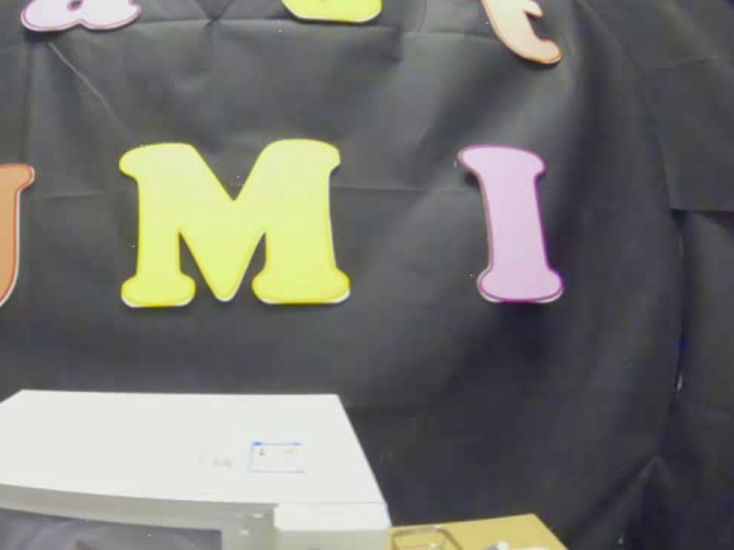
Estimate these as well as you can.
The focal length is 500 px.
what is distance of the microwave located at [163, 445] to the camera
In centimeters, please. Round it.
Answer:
around 38 centimeters
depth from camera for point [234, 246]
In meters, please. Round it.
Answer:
around 0.76 meters
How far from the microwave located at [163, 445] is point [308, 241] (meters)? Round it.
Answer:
around 0.47 meters
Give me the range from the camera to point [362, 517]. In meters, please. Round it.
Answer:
around 0.30 meters
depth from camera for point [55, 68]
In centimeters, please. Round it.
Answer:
around 67 centimeters
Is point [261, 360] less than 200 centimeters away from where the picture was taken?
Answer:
yes
